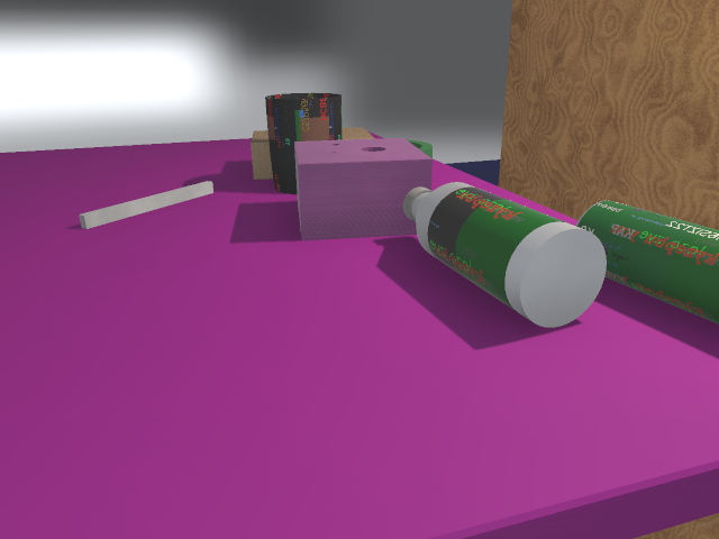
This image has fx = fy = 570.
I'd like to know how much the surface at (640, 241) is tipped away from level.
approximately 58 deg
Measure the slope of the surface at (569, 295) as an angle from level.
approximately 90 deg
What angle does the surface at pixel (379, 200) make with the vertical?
approximately 0 deg
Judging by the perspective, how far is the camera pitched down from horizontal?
approximately 22 deg
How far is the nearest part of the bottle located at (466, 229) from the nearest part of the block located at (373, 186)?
approximately 5 mm
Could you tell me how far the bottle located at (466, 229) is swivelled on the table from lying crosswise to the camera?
approximately 68 deg
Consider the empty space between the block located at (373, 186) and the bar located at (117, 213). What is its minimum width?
approximately 123 mm
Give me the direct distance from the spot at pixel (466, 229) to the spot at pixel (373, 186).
approximately 140 mm
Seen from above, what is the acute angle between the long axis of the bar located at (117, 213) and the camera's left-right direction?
approximately 57 deg
